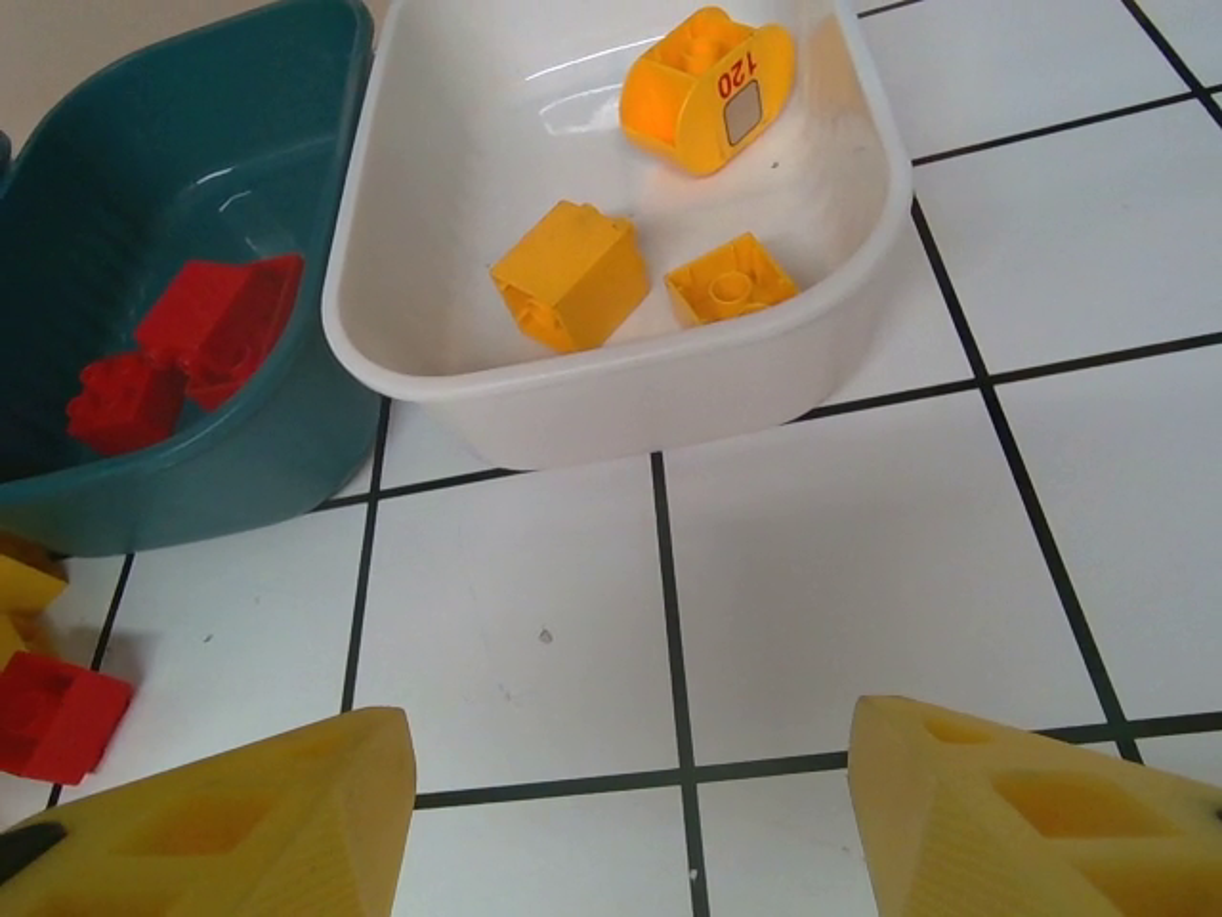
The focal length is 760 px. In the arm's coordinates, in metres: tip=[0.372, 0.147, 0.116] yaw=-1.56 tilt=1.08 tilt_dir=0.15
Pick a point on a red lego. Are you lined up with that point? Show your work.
Red lego: at (62, 707)
Going straight down, the gripper lands at: (743, 854)
Gap right in the image ~ -0.194 m
Gap up in the image ~ 0.043 m
Image right, in the arm's axes = (cos(yaw), sin(yaw)) = (cos(-1.56), sin(-1.56)) = (0.011, -1.000)
Image up, in the arm's axes = (-sin(yaw), cos(yaw)) = (1.000, 0.011)
Move = gap right * image right + gap up * image up = -0.194 * (0.011, -1.000) + 0.043 * (1.000, 0.011) = (0.041, 0.194) m
New position = tip + move = (0.372, 0.147) + (0.041, 0.194) = (0.413, 0.341) m
Distance to move = sqrt(0.041**2 + 0.194**2) = 0.198 m
Lined up (within 0.02 m)? 0.198 >= 0.02, so no
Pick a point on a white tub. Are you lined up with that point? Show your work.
White tub: at (489, 123)
Going straight down, the gripper lands at: (743, 854)
Gap right in the image ~ -0.080 m
Gap up in the image ~ 0.298 m
Image right, in the arm's axes = (cos(yaw), sin(yaw)) = (cos(-1.56), sin(-1.56)) = (0.011, -1.000)
Image up, in the arm's axes = (-sin(yaw), cos(yaw)) = (1.000, 0.011)
Move = gap right * image right + gap up * image up = -0.080 * (0.011, -1.000) + 0.298 * (1.000, 0.011) = (0.297, 0.083) m
New position = tip + move = (0.372, 0.147) + (0.297, 0.083) = (0.669, 0.230) m
Distance to move = sqrt(0.297**2 + 0.083**2) = 0.308 m
Lined up (within 0.02 m)? 0.308 >= 0.02, so no
